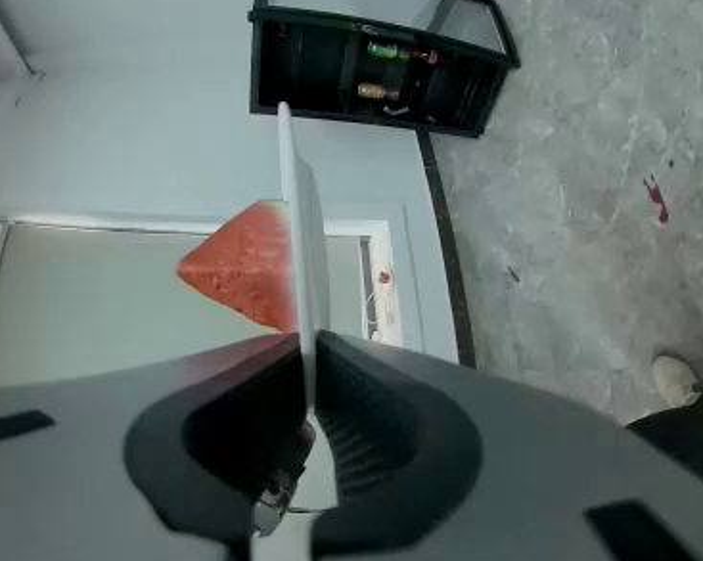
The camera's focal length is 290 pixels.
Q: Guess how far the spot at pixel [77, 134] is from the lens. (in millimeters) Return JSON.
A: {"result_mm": 1084}
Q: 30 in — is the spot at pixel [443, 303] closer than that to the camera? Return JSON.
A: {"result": false}
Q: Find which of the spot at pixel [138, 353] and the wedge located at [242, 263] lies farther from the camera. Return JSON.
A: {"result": "spot at pixel [138, 353]"}
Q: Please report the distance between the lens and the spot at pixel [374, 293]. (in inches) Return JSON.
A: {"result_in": 60.7}
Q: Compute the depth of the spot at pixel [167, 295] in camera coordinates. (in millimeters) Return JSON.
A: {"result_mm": 1248}
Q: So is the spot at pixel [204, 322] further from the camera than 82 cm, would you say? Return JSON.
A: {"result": true}
